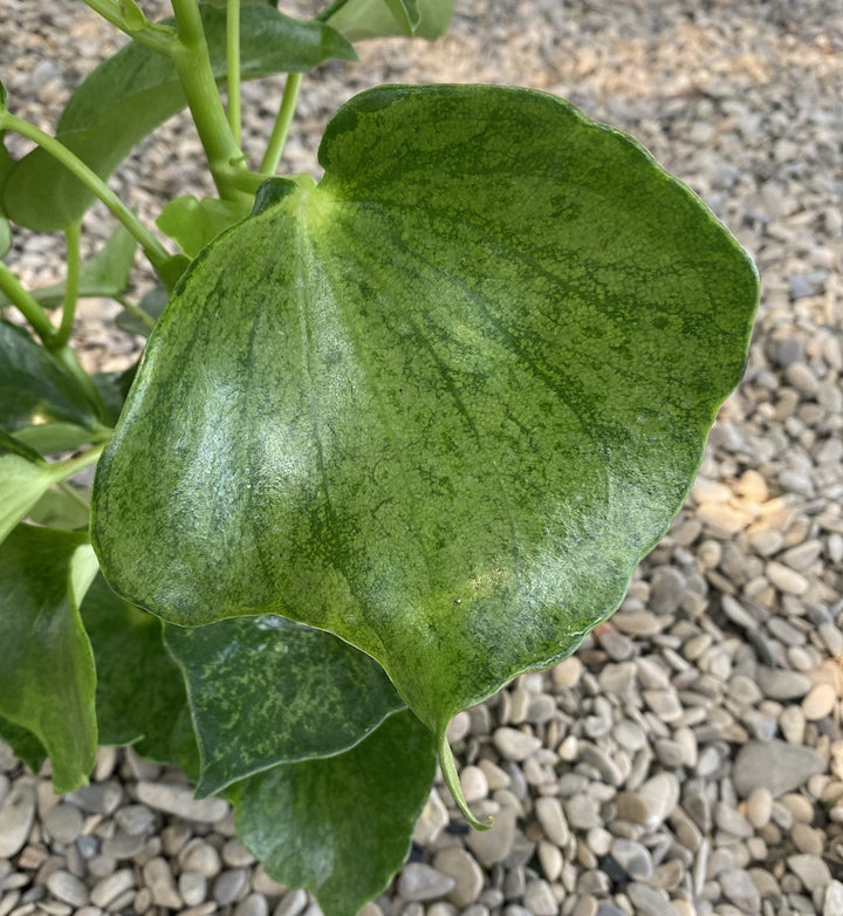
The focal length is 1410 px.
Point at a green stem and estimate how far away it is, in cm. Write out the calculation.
Pixel: (70, 284)
Endpoints: (63, 344), (77, 220)
Span in the image = sqrt((77 - 63)^2 + (344 - 220)^2) = 125 px
Real span: about 3.2 cm
Distance = focal length * real span / span in the image = 1410 * 3.2 / 125 = 36.1 cm
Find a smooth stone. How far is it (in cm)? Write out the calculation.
Pixel: (182, 801)
Endpoints: (136, 788), (227, 813)
Span in the image = sqrt((227 - 136)^2 + (813 - 788)^2) = 94 px
Real span: about 2.7 cm
Distance = focal length * real span / span in the image = 1410 * 2.7 / 94 = 40.5 cm
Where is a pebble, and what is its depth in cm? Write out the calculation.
Pixel: (774, 766)
Endpoints: (732, 772), (824, 761)
Span in the image = sqrt((824 - 732)^2 + (772 - 761)^2) = 93 px
Real span: about 2.8 cm
Distance = focal length * real span / span in the image = 1410 * 2.8 / 93 = 42.5 cm
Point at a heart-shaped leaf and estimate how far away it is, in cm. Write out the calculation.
Pixel: (430, 391)
Endpoints: (149, 607), (692, 195)
Span in the image = sqrt((692 - 149)^2 + (607 - 195)^2) = 682 px
Real span: about 12.3 cm
Distance = focal length * real span / span in the image = 1410 * 12.3 / 682 = 25.4 cm
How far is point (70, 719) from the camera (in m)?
0.310
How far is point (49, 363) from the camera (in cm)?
37.0
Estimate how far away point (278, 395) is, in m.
0.260
